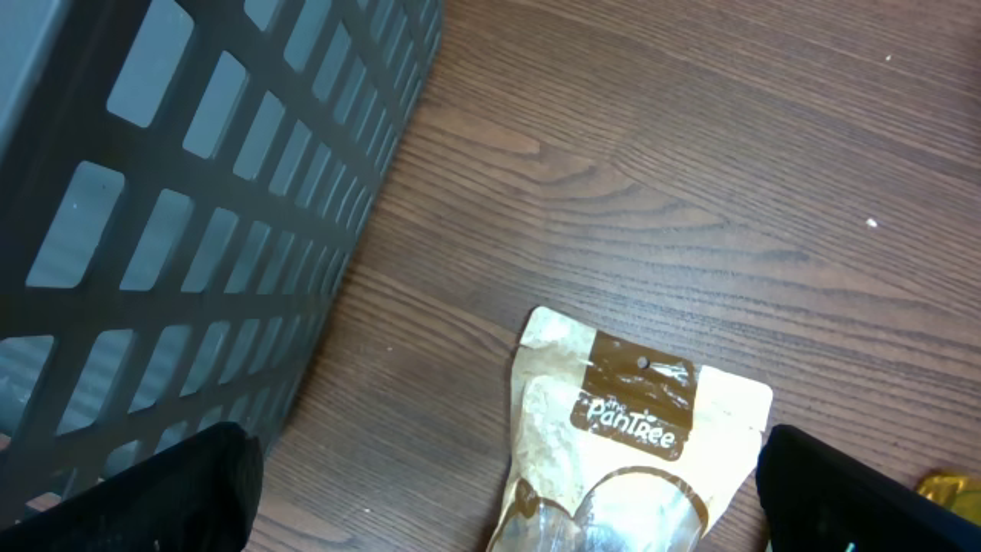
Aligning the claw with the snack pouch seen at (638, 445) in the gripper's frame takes 8.8 centimeters to the right and 15.0 centimeters down.
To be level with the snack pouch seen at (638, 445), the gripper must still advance 15.3 centimeters.
